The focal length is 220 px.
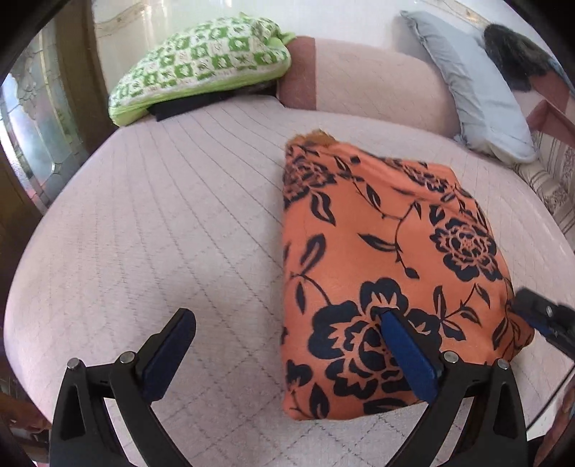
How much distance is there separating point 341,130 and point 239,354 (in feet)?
1.408

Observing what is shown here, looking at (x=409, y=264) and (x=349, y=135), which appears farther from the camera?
(x=349, y=135)

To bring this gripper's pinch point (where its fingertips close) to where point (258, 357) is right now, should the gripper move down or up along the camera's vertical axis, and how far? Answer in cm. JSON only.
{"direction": "down", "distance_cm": 4.6}

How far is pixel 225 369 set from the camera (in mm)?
142

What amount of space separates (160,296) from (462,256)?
266mm

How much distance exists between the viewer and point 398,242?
15.2cm

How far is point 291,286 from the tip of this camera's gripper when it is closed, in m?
0.012

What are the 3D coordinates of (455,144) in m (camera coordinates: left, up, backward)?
(-0.467, 0.286, -0.431)

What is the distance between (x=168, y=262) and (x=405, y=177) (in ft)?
0.890

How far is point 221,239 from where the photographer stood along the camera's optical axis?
0.220 m

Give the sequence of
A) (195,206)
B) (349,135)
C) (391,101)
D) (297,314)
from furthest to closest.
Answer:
(391,101) > (349,135) > (195,206) > (297,314)

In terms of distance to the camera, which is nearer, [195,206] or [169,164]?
[195,206]

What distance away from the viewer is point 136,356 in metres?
0.064

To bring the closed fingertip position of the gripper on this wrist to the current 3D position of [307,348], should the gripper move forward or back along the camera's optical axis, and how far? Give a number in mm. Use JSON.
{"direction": "back", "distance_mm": 24}

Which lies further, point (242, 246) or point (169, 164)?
point (169, 164)

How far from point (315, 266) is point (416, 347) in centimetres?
7.4

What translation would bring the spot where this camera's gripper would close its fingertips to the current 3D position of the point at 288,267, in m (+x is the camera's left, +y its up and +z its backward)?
(-0.001, 0.022, -0.014)

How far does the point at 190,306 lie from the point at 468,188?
0.464 meters

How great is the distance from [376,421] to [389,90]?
66.7 centimetres

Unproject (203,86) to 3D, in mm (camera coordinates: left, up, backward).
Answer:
(195, 376, -390)

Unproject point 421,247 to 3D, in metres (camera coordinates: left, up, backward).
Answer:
(-0.104, 0.000, -0.150)

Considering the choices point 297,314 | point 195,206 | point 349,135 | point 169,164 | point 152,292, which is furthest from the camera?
point 349,135

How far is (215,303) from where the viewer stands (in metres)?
0.175

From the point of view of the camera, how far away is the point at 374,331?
0.348 ft

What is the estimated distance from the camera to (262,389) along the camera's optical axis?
0.134m

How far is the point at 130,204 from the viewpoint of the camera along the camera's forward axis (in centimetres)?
25.9

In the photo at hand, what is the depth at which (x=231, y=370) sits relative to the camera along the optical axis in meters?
0.142
